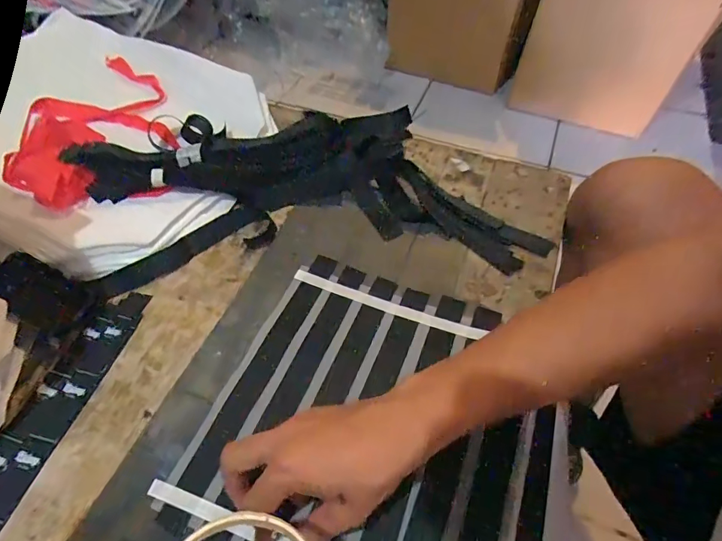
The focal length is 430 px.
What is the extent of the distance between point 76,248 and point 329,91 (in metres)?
1.016

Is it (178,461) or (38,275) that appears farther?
(38,275)

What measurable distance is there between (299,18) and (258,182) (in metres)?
1.018

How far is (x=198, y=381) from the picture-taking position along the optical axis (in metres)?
0.391

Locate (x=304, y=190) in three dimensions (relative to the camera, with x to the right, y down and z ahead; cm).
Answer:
(-7.0, -10.0, 52.8)

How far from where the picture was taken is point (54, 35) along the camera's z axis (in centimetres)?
65.2

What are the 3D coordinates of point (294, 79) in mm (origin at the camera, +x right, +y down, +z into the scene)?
(-206, -595, 1333)

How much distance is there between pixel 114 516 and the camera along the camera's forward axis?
32.6 centimetres

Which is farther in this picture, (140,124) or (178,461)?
(140,124)

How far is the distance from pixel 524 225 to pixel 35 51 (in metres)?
0.773

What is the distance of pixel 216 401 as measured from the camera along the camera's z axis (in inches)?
15.06

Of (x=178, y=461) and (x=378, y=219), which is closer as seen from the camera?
(x=178, y=461)

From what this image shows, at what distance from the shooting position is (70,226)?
17.93 inches

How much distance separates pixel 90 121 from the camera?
581 millimetres

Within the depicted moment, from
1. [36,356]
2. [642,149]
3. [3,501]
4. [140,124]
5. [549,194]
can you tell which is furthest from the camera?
[642,149]

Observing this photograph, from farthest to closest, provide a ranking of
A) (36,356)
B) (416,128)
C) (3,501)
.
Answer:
(416,128) → (36,356) → (3,501)

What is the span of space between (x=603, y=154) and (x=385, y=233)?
3.991 ft

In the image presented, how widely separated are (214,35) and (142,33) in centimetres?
44.7

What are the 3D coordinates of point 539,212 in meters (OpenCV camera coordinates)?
(0.207, -0.067, 0.497)

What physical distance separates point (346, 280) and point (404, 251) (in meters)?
0.076

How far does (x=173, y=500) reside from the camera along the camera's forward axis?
332 mm

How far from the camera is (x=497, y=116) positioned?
4.167 feet

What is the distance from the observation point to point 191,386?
1.273 ft
